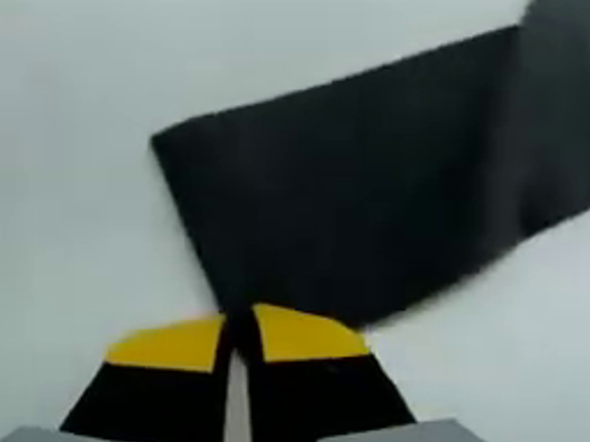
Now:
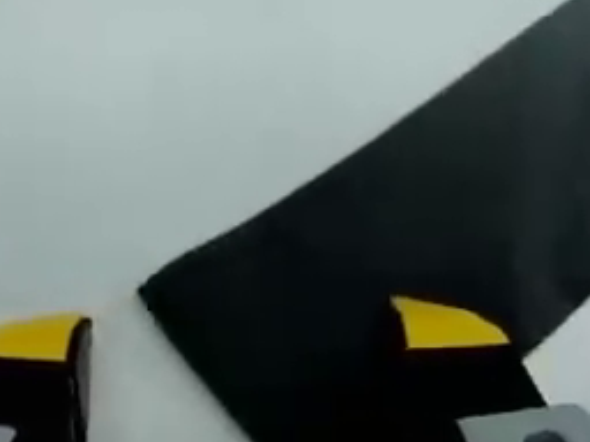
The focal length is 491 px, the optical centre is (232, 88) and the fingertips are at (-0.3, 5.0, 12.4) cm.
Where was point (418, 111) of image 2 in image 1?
[431, 52]
